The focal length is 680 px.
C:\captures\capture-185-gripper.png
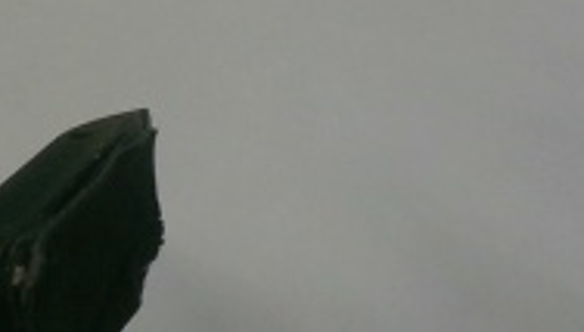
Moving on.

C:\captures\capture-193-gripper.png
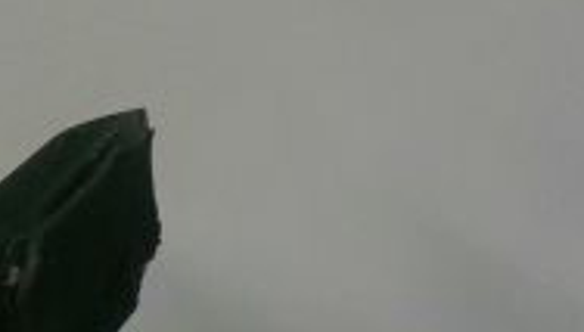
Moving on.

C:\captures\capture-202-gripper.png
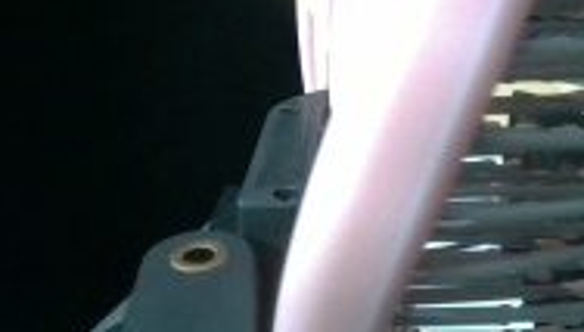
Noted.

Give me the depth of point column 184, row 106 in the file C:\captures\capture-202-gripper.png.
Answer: 1.081 m.
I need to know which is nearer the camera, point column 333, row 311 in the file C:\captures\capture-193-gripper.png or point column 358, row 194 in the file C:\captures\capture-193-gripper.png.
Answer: Point column 333, row 311 in the file C:\captures\capture-193-gripper.png.
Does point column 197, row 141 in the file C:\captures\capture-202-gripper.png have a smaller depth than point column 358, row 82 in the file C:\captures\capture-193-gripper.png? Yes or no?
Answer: No.
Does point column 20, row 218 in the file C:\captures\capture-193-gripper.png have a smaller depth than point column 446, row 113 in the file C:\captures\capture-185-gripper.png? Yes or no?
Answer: Yes.
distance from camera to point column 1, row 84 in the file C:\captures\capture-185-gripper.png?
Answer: 0.229 m.
